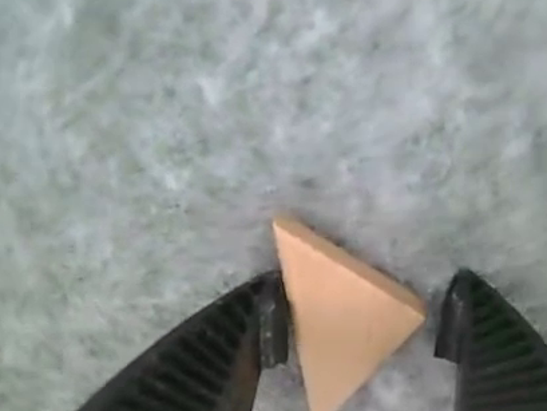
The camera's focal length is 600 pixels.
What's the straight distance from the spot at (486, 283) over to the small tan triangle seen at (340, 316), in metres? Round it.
0.03 m

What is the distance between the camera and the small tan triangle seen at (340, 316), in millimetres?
113 mm

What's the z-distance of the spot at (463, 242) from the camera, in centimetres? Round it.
11 cm

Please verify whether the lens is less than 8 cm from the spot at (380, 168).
Nope

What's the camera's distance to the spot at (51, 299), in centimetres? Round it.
13 cm

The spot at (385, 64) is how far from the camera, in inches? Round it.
4 in

